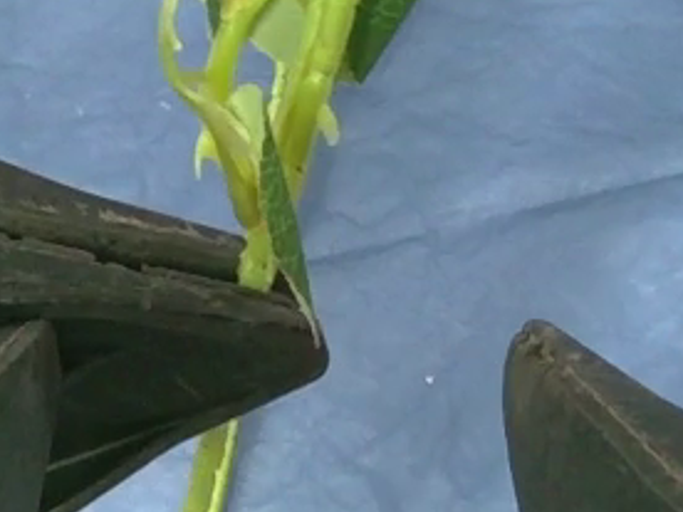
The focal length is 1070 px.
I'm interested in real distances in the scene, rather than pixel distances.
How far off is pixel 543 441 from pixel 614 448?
0.028 metres

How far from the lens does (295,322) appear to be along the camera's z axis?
0.168 m

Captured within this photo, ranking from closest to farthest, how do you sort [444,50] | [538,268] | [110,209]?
[110,209]
[538,268]
[444,50]

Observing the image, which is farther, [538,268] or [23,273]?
[538,268]

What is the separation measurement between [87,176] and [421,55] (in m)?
0.154

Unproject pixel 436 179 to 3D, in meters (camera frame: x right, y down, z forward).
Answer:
(0.037, -0.031, 0.429)

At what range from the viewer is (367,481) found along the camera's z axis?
395 mm

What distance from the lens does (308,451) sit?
405mm

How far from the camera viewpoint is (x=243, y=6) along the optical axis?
0.460ft

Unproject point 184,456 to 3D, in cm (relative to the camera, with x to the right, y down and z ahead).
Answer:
(-6.1, 7.7, 41.7)

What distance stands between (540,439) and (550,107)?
31.4cm

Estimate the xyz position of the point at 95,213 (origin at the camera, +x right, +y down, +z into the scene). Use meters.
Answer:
(-0.037, -0.006, 0.158)

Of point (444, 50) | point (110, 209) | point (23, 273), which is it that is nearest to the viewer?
point (23, 273)

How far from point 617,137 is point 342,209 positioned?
0.364 ft

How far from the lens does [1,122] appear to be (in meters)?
0.480

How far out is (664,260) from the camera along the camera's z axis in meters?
0.394

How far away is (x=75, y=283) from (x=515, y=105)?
0.312m

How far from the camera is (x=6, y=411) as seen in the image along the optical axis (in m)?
0.123

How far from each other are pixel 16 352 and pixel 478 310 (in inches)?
11.49

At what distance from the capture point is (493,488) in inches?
15.02

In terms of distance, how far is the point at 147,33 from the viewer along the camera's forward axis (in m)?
0.492

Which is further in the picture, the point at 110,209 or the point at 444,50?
the point at 444,50

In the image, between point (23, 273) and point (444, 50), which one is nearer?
point (23, 273)
